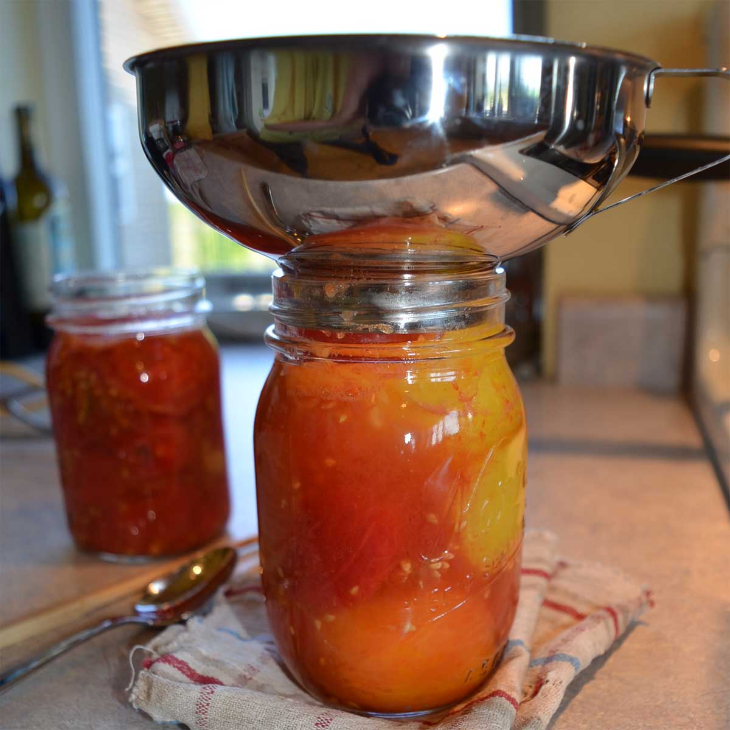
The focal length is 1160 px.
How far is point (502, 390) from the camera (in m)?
0.459
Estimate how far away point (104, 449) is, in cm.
59.5
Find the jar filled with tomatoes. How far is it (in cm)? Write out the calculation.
Pixel: (390, 470)
Edges: (390, 229), (393, 715)
Size in pixels = √((393 - 390)² + (715 - 229)²) = 486 px
Actual size ≈ 18.8 cm
Distance = focal length × actual size / size in pixels = 1160 × 18.8 / 486 = 44.9 cm
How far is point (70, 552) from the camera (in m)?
0.624
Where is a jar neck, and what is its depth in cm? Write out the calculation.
Pixel: (385, 303)
Edges: (274, 302), (504, 303)
Size in pixels = √((504 - 274)² + (303 - 302)²) = 230 px
Actual size ≈ 8.7 cm
Distance = focal length × actual size / size in pixels = 1160 × 8.7 / 230 = 43.9 cm
